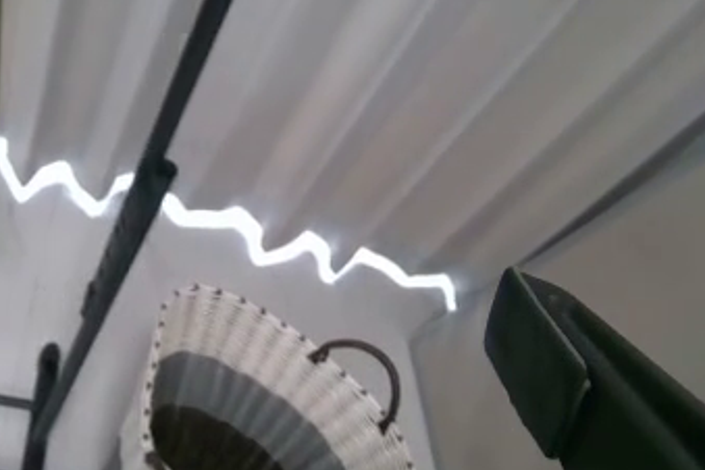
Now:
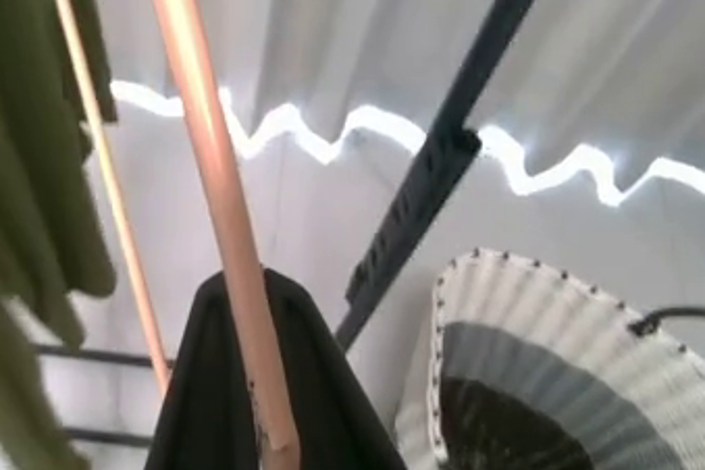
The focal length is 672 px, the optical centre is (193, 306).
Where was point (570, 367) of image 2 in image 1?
[270, 394]
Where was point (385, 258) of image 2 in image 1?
[109, 270]
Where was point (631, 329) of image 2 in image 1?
[309, 358]
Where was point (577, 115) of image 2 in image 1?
[301, 201]
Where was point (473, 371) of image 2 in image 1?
[195, 400]
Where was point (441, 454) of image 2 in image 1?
[148, 447]
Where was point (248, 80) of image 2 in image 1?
[24, 130]
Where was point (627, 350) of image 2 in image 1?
[308, 377]
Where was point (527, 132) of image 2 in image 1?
[264, 213]
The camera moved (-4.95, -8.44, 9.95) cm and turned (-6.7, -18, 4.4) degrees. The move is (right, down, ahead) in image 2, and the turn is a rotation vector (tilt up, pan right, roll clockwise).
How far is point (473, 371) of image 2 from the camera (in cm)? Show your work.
Match in image 1: (195, 400)
Lens distortion: small
Without the rotation = (195, 400) rotated by (6.7, 18, -4.4) degrees = (417, 314)
Parallax in y = 314 - 371 = -57 px
Pixels from centre = 314 - 306 = 8 px
Depth = (focal length × move down - pixels from centre × move ahead) / parallax = (672 × (-8.44) - 8 × 9.95) / (-57) = (-5671.68 - 79.6) / (-57) = -5751.28 / (-57) = 100.9 cm
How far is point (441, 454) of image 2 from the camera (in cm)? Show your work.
Match in image 1: (148, 447)
Lens distortion: small
Without the rotation = (148, 447) rotated by (6.7, 18, -4.4) degrees = (370, 364)
Parallax in y = 364 - 454 = -90 px
Pixels from centre = 364 - 306 = 58 px
Depth = (focal length × move down - pixels from centre × move ahead) / parallax = (672 × (-8.44) - 58 × 9.95) / (-90) = (-5671.68 - 577.1) / (-90) = -6248.78 / (-90) = 69.4 cm
